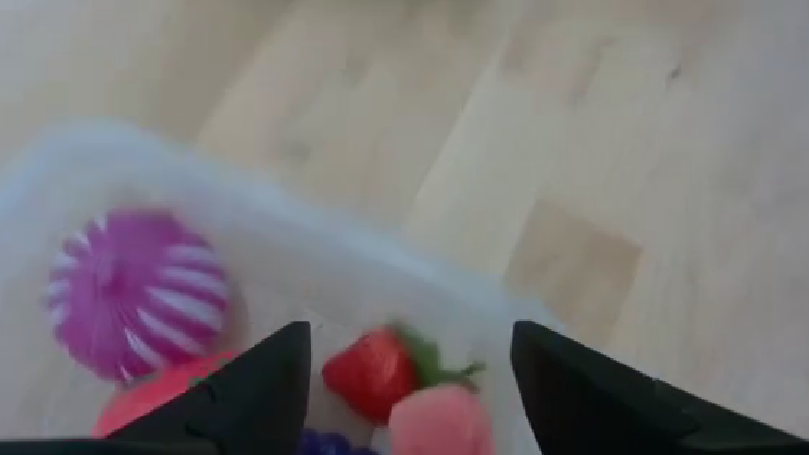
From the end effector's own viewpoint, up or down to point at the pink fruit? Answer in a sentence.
In the camera picture, the vertical way to aim at the pink fruit is down.

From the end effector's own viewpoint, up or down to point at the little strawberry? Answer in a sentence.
In the camera picture, the vertical way to aim at the little strawberry is down.

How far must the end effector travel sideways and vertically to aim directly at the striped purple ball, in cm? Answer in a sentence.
The horizontal and vertical correction to target the striped purple ball is 7.7 cm to the left and 0.2 cm up.

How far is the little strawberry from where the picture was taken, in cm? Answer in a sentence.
Looking through the camera, the little strawberry is about 14.6 cm away.

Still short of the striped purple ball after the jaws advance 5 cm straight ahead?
nope

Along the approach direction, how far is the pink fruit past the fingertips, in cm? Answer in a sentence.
The forward distance from the fingertips along the gripper's pointing direction to the pink fruit is 0.7 cm.

